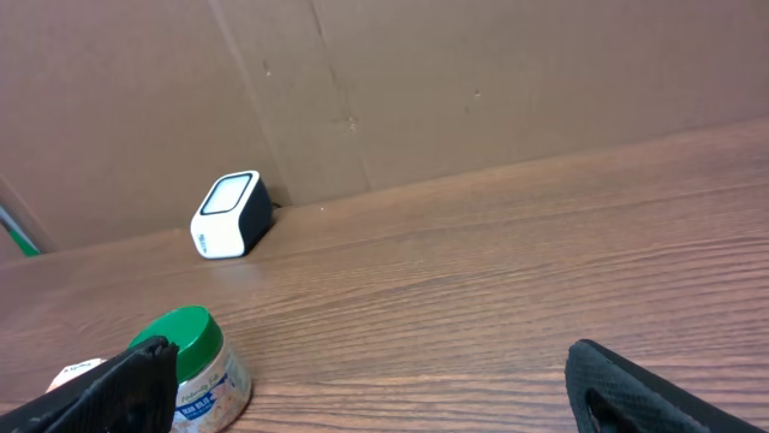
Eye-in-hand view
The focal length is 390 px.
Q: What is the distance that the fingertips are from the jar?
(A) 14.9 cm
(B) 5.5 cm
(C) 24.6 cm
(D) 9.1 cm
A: (C)
